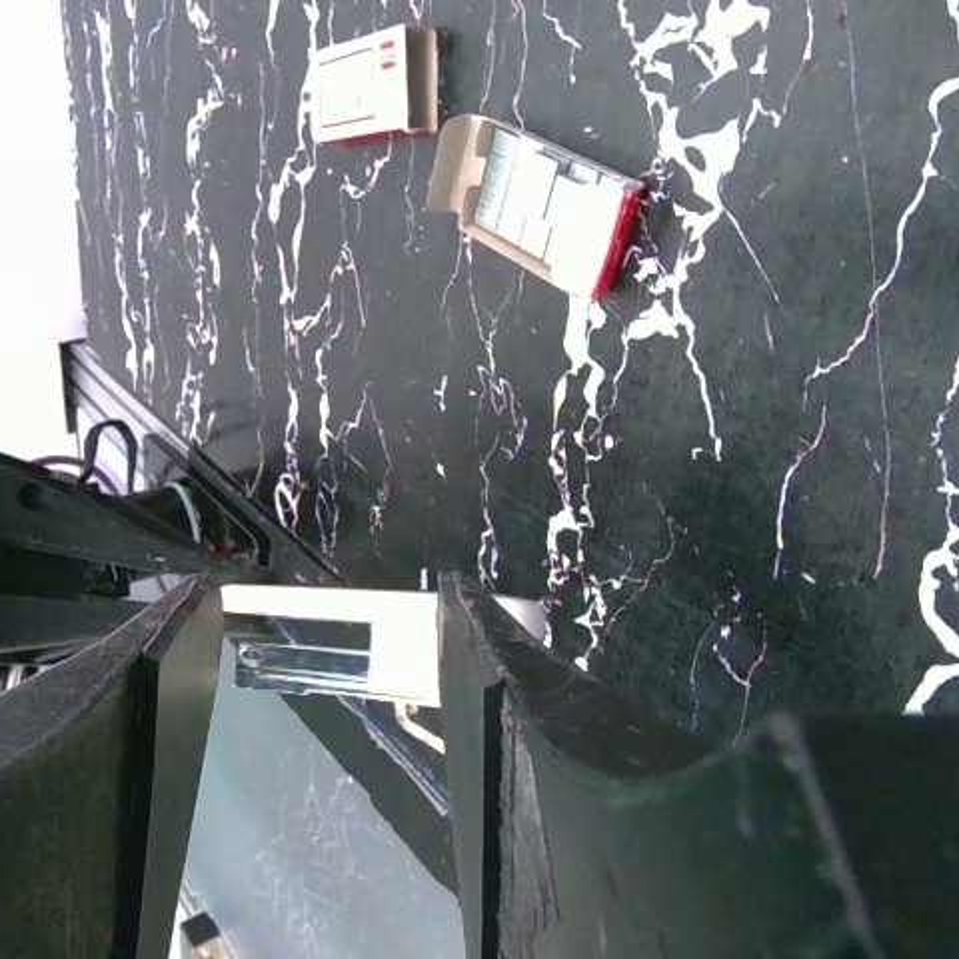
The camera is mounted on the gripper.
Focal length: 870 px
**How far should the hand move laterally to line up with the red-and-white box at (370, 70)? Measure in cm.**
Probably 1.2 cm right.

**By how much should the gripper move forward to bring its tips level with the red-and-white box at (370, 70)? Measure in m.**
That'd be 0.264 m.

